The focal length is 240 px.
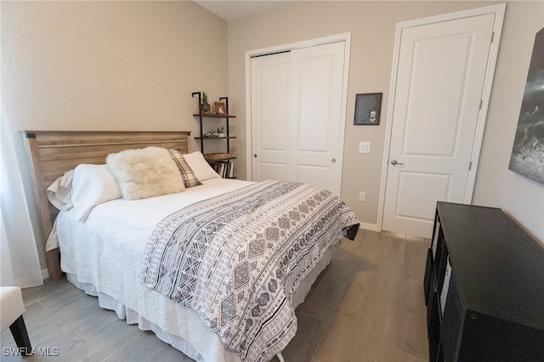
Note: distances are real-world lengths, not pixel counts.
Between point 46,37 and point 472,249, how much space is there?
10.0 feet

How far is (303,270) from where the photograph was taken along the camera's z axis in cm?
139

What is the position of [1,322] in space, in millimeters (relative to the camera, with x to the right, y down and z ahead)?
(-1237, 647, 1092)

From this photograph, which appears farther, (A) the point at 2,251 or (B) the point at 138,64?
(B) the point at 138,64

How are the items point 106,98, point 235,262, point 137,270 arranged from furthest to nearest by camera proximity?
point 106,98, point 137,270, point 235,262

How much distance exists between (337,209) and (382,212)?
127 centimetres

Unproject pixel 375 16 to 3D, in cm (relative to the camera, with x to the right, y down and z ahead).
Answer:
(112, -179, 260)

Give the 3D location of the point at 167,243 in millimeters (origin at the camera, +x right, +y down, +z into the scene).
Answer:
(-539, 321, 1228)

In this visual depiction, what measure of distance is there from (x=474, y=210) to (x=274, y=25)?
3034mm

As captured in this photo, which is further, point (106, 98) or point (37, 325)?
point (106, 98)

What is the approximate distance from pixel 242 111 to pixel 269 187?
1915 mm

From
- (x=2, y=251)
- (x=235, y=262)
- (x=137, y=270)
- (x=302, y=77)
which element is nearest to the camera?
(x=235, y=262)

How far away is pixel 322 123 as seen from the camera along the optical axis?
10.2ft

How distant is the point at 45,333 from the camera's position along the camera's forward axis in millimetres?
1440

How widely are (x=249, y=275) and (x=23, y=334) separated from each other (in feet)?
4.31

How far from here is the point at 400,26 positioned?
2500 millimetres

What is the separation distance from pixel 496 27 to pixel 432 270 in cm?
226

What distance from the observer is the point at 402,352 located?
4.39 feet

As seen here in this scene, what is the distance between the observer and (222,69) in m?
3.50

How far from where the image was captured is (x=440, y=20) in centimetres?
235

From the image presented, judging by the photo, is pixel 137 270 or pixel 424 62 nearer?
pixel 137 270

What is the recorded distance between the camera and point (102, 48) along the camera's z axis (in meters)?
2.14

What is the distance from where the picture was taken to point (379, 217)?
2.95 meters
